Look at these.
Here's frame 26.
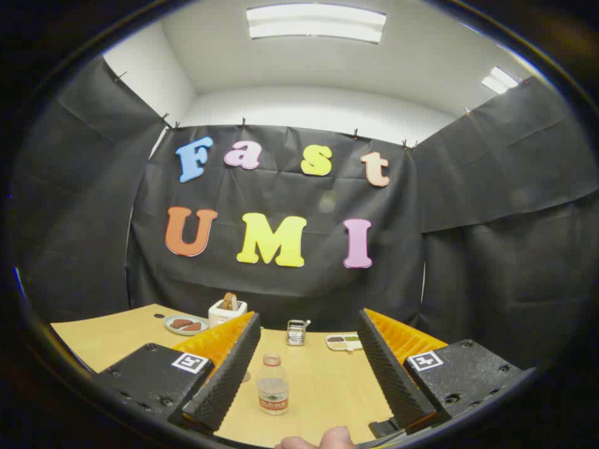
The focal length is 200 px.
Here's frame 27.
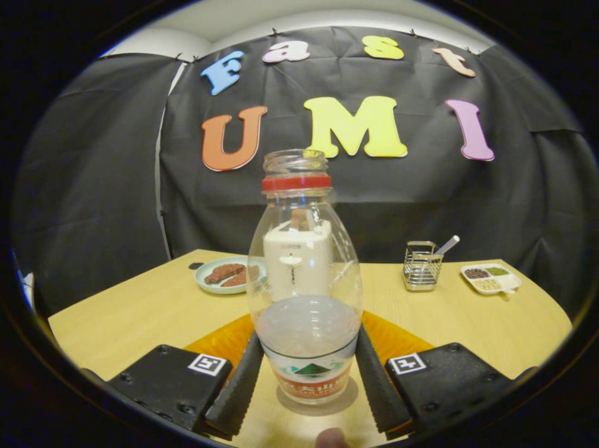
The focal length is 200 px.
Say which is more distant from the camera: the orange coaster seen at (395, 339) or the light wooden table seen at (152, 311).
The light wooden table
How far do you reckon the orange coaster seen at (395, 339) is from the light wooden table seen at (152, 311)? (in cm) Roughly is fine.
Around 44 cm
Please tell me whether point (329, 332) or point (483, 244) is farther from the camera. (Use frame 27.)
Point (483, 244)
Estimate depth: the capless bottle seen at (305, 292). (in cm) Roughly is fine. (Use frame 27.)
Around 9 cm
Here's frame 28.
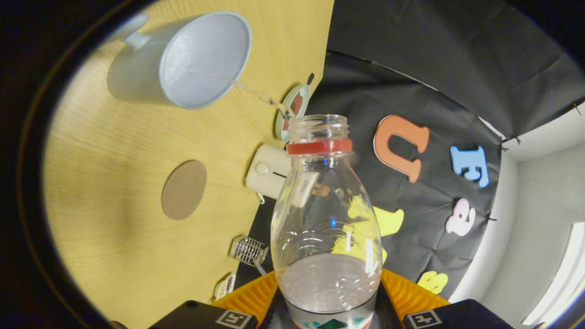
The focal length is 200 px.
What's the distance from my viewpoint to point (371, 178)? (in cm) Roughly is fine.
Around 82 cm
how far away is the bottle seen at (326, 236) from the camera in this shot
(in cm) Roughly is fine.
Around 8 cm
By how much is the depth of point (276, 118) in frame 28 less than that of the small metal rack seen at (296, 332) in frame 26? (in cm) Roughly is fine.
16 cm
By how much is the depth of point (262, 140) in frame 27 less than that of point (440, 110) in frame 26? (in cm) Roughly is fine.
118 cm
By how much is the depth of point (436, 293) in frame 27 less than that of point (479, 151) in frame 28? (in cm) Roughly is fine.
54 cm
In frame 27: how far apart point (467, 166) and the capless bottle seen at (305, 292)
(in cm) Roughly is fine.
Around 74 cm
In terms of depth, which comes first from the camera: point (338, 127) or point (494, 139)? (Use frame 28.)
Point (338, 127)
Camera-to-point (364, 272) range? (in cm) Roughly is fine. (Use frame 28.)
Around 8 cm
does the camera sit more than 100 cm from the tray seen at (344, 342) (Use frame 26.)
No
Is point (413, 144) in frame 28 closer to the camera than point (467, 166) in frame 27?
No
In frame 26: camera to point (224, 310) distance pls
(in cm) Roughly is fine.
Around 64 cm
